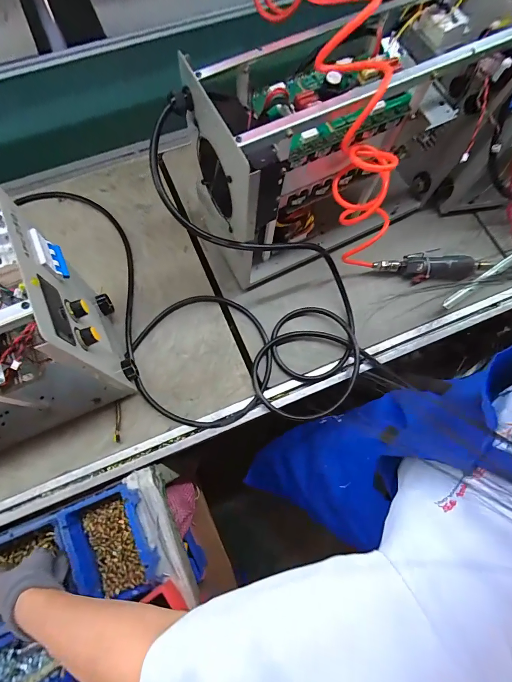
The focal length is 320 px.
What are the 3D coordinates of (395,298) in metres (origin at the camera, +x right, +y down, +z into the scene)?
(0.288, -0.082, 0.699)

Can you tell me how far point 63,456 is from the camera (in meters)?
0.547

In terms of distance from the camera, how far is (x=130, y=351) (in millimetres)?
606

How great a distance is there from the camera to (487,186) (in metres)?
0.708

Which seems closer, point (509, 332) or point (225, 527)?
point (509, 332)

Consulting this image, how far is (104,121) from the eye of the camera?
75.6cm

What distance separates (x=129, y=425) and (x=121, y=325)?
7.60 inches

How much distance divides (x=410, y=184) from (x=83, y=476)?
0.884 metres

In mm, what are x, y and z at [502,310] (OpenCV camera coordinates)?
(512, -56, 706)

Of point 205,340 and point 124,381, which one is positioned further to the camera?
point 205,340

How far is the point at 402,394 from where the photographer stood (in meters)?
0.508

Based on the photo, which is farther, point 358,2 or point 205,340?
point 205,340

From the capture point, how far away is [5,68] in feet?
2.759

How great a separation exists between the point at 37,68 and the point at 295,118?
852 millimetres

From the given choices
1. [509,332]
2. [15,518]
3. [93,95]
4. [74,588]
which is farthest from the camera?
[93,95]

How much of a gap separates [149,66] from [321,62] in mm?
657

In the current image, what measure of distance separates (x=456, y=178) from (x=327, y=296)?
34.6 cm

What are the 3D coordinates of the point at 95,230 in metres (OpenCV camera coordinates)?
(-0.352, -0.231, 0.705)

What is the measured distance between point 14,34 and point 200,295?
89.8cm

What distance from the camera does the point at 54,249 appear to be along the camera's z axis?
42.3cm

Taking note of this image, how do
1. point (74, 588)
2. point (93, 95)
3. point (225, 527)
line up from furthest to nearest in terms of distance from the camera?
point (225, 527), point (93, 95), point (74, 588)

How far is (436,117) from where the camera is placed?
20.77 inches

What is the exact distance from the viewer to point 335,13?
0.451 metres
